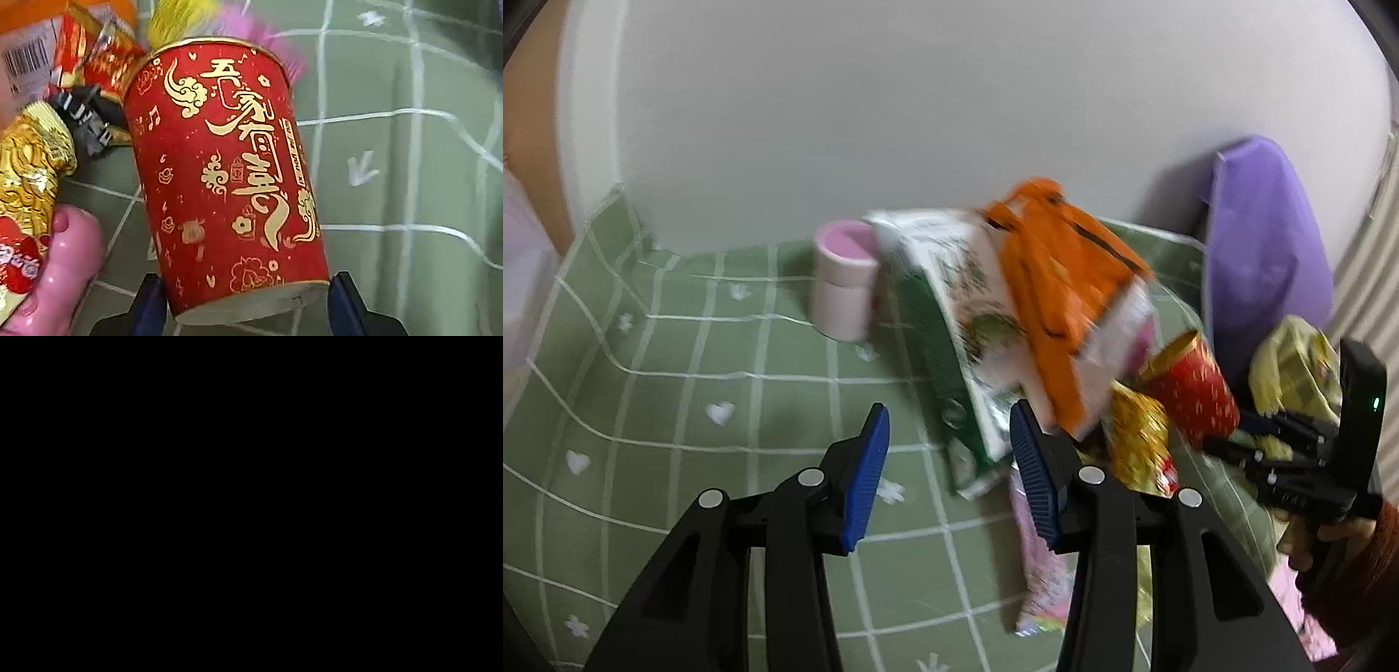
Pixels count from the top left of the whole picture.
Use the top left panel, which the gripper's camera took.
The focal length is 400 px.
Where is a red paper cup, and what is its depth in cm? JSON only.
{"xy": [230, 176], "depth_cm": 10.6}
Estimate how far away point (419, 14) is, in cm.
20.6
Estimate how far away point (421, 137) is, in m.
0.160
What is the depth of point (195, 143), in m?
0.108
